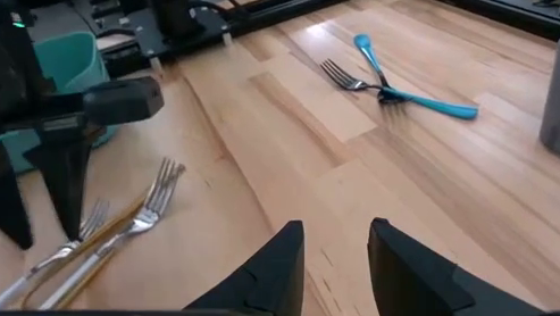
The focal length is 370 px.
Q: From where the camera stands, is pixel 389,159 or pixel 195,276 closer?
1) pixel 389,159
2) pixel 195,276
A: 2
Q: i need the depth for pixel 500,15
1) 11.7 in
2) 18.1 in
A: 2
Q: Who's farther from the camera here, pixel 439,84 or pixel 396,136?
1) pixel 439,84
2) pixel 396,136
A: 1
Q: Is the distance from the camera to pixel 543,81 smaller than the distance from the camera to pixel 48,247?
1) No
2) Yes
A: 1
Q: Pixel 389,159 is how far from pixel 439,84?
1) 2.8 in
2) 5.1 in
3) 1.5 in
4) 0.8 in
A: 2
